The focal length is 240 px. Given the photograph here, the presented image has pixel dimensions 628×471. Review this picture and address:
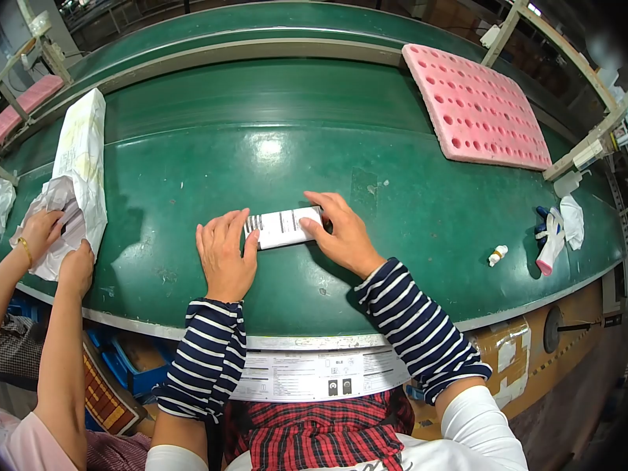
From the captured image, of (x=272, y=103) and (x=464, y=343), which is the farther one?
(x=272, y=103)

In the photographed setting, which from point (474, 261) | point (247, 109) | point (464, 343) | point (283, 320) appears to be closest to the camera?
point (464, 343)

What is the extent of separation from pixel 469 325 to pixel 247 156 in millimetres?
527

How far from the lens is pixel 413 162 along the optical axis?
44.8 cm

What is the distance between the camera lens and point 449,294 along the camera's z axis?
373 mm

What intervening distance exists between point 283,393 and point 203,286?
0.222 metres

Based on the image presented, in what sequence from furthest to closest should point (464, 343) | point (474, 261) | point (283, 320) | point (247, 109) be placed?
1. point (247, 109)
2. point (474, 261)
3. point (283, 320)
4. point (464, 343)

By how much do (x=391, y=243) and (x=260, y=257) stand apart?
21.6 cm

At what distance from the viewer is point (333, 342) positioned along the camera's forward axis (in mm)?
334

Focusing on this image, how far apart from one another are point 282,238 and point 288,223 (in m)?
0.024

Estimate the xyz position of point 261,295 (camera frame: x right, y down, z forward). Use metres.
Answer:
(-0.077, 0.090, 0.347)

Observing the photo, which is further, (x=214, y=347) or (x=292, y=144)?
(x=292, y=144)

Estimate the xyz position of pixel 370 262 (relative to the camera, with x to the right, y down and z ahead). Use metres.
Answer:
(0.076, 0.036, 0.317)

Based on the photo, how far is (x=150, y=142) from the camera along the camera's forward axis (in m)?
0.415

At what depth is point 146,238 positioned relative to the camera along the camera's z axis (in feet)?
1.161

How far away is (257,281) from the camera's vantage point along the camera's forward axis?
1.164 ft

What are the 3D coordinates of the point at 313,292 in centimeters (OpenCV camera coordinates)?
(0.0, 8.5, 35.5)

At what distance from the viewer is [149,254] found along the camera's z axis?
1.136 feet

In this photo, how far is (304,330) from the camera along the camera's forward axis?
0.337 m

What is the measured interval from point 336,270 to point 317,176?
0.168 m

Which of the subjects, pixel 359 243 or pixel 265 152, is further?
pixel 265 152

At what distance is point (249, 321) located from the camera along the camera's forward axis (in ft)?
1.096

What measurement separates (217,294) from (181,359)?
0.343 ft
